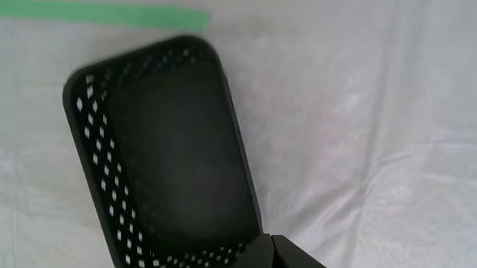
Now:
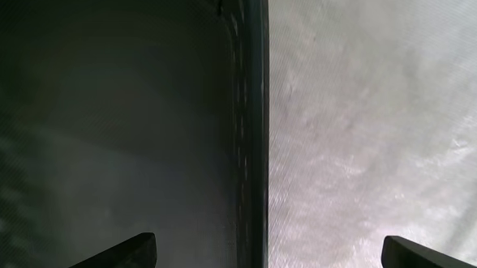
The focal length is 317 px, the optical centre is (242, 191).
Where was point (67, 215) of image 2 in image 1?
[166, 174]
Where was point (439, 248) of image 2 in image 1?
[362, 155]
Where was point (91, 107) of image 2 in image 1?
[170, 120]
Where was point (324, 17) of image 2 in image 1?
[263, 54]
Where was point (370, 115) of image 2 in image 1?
[298, 92]
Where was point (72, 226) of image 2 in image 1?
[169, 179]
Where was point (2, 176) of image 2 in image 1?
[137, 160]
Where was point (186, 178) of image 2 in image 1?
[217, 144]
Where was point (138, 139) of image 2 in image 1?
[192, 130]
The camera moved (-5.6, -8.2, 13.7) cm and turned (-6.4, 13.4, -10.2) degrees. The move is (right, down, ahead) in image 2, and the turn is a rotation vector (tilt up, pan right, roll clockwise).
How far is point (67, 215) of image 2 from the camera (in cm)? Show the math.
Match in image 1: (166, 174)
Lens distortion: small
Without the rotation = (166, 174) rotated by (6.4, -13.4, 10.2) degrees = (88, 113)
Shift in y = 113 − 215 = -102 px
Pixels from centre = 113 − 191 = -78 px
Depth = (focal length × move down − pixels from centre × move ahead) ÷ shift = (317 × (-8.2) − (-78) × 13.7) ÷ (-102) = (-2599.4 − (-1068.6)) ÷ (-102) = -1530.8 ÷ (-102) = 15.0 cm
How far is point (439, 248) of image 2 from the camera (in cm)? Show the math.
Match in image 1: (362, 155)
Lens distortion: small
Without the rotation = (362, 155) rotated by (6.4, -13.4, 10.2) degrees = (291, 136)
Shift in x = 291 − 439 = -148 px
Pixels from centre = 291 − 242 = 49 px
Depth = (focal length × move right − pixels from centre × move ahead) ÷ shift = (317 × (-5.6) − 49 × 13.7) ÷ (-148) = (-1775.2 − 671.3) ÷ (-148) = -2446.5 ÷ (-148) = 16.5 cm
